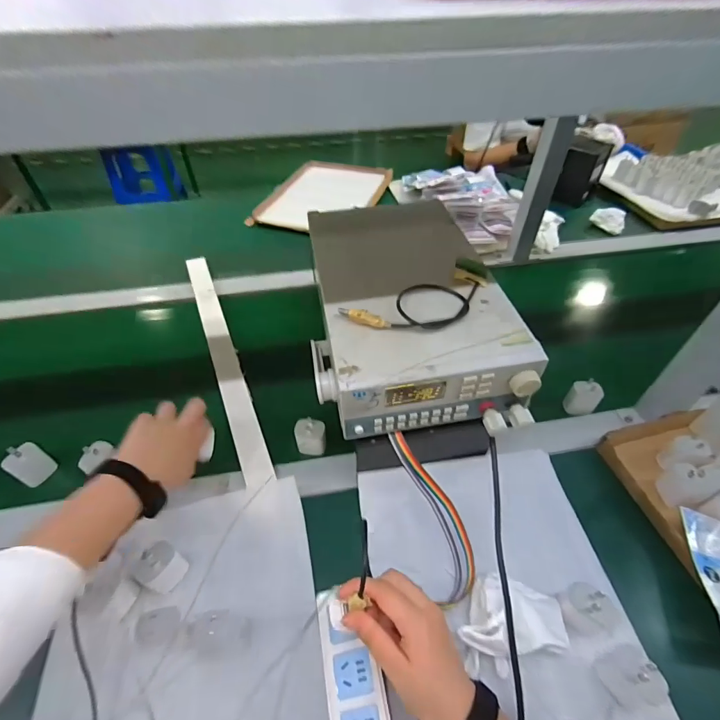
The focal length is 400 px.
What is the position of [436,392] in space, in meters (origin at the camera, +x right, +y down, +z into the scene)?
(0.080, 0.034, 0.415)

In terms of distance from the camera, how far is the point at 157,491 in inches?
15.48

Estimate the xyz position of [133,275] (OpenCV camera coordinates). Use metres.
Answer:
(-0.636, -0.237, 1.118)

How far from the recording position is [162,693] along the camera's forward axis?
1.172 feet

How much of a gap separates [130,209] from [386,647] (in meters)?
1.18

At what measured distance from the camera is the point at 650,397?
0.58 metres

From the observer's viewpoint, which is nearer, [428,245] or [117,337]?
[428,245]

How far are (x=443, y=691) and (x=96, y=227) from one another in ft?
3.91

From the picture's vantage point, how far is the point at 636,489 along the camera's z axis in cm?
49.8

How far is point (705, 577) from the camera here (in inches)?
16.51

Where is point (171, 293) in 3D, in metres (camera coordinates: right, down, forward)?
(-0.456, -0.160, 0.960)

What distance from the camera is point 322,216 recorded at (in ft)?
2.04

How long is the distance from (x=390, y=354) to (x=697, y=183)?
1.07 m

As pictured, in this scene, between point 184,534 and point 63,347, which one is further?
point 63,347

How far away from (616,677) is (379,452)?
0.30 m

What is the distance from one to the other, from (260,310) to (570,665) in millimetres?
731

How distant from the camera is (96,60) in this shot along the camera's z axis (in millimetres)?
224

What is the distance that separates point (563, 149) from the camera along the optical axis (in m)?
0.70

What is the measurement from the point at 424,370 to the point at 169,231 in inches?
41.77

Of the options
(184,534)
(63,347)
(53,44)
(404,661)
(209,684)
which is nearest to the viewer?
(53,44)

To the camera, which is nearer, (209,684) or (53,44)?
(53,44)

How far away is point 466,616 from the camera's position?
0.42 m

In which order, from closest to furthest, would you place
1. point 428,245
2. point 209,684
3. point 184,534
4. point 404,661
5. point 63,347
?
point 404,661, point 209,684, point 184,534, point 428,245, point 63,347
